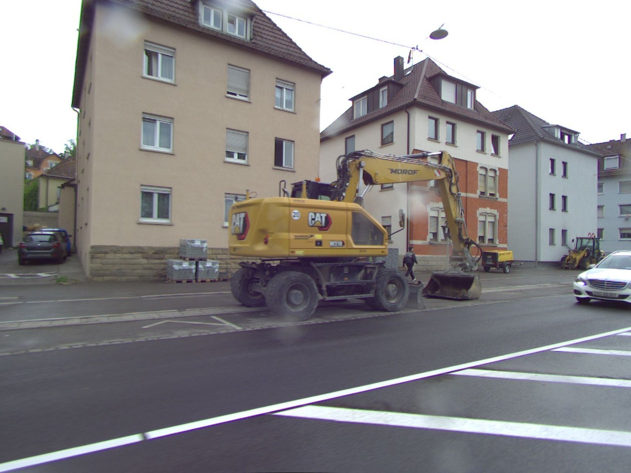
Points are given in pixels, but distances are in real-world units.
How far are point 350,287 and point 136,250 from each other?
8972 millimetres

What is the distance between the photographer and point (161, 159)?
50.3ft

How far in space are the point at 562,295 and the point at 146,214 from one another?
14874mm

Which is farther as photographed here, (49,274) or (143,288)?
(49,274)

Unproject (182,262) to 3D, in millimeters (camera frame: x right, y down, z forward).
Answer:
(-4996, 931, 14236)

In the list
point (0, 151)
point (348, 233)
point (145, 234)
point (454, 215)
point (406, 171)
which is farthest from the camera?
point (0, 151)

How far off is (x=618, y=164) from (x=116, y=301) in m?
56.1

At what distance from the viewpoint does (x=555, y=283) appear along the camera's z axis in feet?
57.1

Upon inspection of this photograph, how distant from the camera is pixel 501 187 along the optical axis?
29149mm

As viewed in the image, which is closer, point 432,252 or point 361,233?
point 361,233

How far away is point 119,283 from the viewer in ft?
42.4

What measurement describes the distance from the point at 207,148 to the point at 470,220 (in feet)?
60.9

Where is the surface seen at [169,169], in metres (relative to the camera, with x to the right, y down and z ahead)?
(-5.93, -2.62, 15.51)

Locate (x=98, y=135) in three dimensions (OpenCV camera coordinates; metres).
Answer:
(-8.08, -3.59, 14.01)

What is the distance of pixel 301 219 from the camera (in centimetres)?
815

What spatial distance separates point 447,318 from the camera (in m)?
8.16

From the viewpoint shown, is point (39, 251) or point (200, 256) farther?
point (39, 251)

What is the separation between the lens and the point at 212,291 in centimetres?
1168

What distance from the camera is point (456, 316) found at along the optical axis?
8225 millimetres

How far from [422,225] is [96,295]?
18967 mm

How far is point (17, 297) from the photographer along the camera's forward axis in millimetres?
9473

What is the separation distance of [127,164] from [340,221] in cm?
999

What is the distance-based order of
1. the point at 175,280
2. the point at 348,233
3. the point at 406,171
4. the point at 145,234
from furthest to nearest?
the point at 145,234 > the point at 175,280 > the point at 406,171 > the point at 348,233
